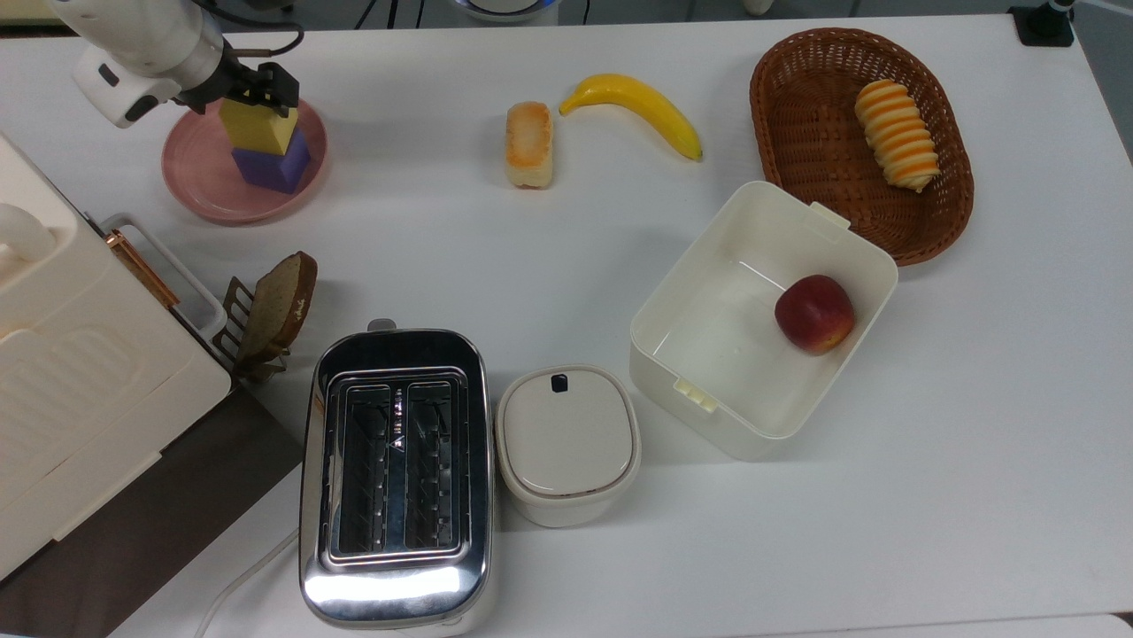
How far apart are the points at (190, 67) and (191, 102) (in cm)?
8.5
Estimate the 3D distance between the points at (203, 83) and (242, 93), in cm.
8.1
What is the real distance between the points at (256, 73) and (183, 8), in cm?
14.4
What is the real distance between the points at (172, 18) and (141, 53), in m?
0.042
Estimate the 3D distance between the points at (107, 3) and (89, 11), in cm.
1.4
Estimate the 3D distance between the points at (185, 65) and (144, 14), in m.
0.083
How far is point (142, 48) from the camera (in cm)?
62.3
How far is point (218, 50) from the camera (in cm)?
70.7
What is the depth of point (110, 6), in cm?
56.6
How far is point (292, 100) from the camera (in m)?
0.826
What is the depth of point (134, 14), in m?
0.586
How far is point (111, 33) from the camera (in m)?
0.591
